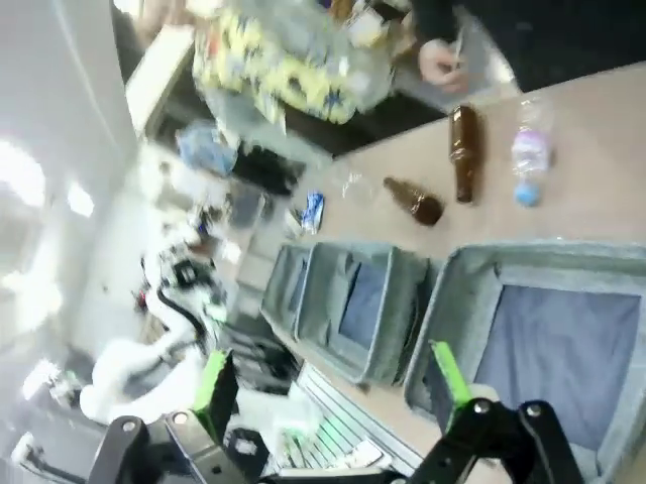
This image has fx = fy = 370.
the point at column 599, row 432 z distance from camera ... 24.9 cm
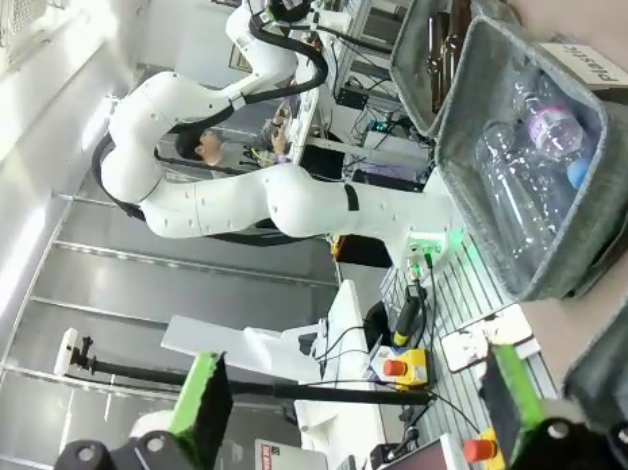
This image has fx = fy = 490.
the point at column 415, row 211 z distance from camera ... 100.4 cm
